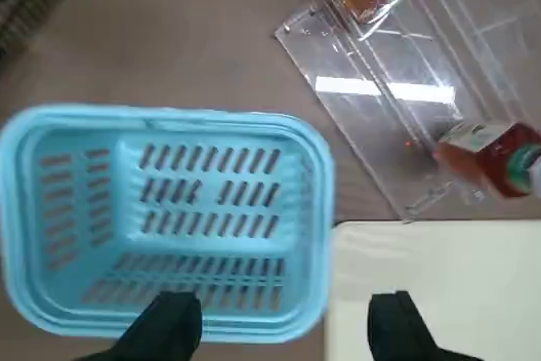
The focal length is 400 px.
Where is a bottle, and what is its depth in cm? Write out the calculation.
Location: (508, 159)
Opposite edges: (504, 196), (533, 129)
Size in pixels = √((533 - 504)² + (196 - 129)²) = 73 px
Physical size ≈ 6.3 cm
Distance = focal length · physical size / size in pixels = 400 · 6.3 / 73 = 34.5 cm
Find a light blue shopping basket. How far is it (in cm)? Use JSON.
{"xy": [128, 203], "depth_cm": 56.0}
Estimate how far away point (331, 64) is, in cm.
53.4
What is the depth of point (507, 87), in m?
0.54
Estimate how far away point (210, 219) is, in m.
0.57
